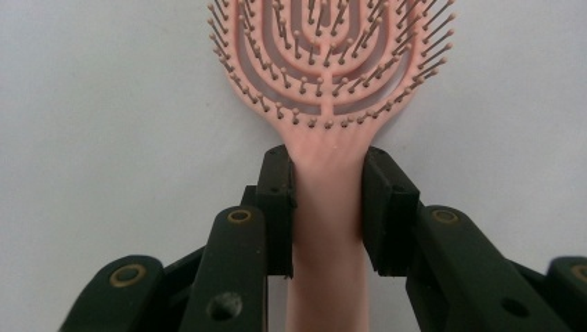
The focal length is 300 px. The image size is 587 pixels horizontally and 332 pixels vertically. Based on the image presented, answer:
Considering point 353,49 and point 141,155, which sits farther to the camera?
point 141,155

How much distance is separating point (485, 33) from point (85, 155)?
0.158 metres

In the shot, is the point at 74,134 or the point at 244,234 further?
the point at 74,134

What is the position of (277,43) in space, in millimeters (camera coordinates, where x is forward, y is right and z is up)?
(88, -5, 36)

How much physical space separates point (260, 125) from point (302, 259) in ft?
0.167

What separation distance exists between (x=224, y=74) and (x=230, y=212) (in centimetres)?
6.1

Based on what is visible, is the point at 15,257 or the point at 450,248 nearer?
the point at 450,248

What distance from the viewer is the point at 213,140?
0.374ft

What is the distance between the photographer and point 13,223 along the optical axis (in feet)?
0.387

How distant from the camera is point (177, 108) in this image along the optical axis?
11.4 cm

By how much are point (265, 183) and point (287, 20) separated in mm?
48

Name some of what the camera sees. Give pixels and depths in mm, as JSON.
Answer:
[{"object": "pink hairbrush", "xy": [331, 83], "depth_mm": 87}]

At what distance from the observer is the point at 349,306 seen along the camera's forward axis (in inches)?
3.68

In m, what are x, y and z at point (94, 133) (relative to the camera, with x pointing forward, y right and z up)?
(0.116, -0.077, 0.013)

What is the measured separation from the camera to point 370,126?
89 mm

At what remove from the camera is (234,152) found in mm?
114

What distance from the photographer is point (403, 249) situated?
0.254 ft

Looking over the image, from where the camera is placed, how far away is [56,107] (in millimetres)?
116
